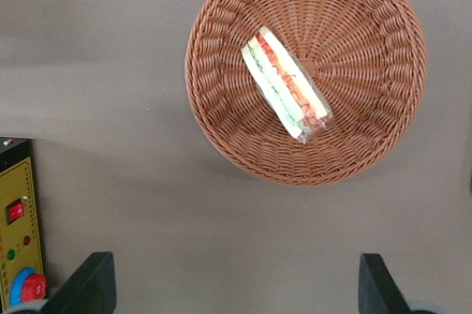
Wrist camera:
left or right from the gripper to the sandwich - right
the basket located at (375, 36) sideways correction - right by 14.8 cm
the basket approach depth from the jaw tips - 39.0 cm
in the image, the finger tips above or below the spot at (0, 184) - below
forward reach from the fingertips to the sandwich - 32.0 cm
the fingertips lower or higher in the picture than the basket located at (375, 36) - lower
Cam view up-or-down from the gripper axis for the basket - up
